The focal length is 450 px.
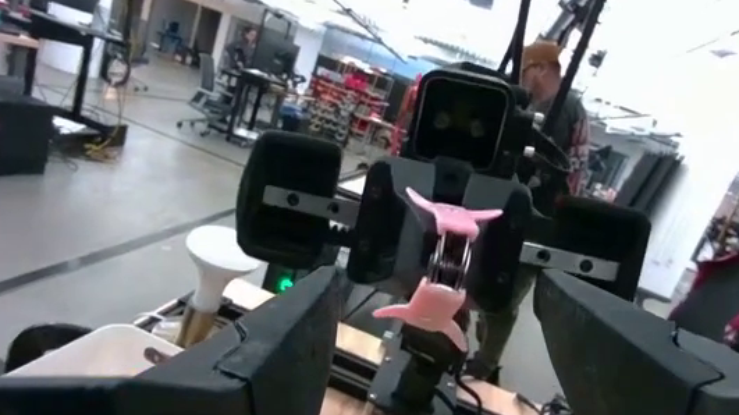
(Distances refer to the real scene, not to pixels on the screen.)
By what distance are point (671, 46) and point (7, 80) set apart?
5.688 m

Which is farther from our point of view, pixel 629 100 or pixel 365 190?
pixel 629 100

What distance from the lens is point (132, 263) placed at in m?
2.519

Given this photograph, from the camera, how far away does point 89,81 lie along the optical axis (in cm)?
447.9

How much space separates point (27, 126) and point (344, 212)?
11.818 feet

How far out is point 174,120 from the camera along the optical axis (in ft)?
17.851

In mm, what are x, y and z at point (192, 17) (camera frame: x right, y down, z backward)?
(-2003, -2163, -5303)

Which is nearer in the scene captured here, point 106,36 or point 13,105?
point 13,105

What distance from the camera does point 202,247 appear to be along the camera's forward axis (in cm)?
55.7

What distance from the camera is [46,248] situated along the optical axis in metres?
2.406

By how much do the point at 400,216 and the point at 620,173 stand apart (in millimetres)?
5144

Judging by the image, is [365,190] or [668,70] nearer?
[365,190]

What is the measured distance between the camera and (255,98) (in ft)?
17.373

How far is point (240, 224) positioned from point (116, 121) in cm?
491.1

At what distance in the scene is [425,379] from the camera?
61.9 centimetres

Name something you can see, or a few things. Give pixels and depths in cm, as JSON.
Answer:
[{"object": "remover", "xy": [434, 262], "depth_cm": 12.9}]

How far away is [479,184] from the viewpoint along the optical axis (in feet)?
0.648

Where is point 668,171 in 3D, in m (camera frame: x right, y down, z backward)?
(3.021, -0.360, -4.330)
